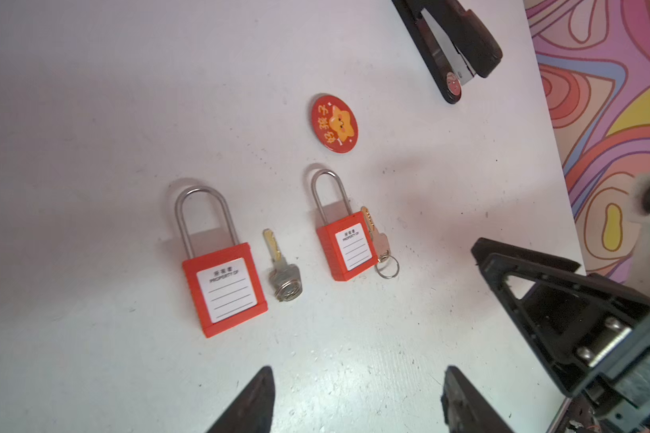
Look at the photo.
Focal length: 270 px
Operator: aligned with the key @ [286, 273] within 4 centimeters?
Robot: No.
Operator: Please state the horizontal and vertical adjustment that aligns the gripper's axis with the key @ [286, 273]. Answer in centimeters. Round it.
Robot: left by 5, down by 3
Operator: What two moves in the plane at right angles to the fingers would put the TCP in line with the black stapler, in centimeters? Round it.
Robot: right by 12, up by 13
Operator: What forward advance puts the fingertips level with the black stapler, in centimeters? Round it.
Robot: 30
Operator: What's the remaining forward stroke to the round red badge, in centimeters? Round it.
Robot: 20
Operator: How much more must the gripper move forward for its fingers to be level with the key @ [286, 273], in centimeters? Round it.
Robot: 11
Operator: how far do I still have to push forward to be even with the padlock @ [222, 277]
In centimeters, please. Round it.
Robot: 8
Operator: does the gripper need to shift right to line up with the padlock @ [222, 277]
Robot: No.
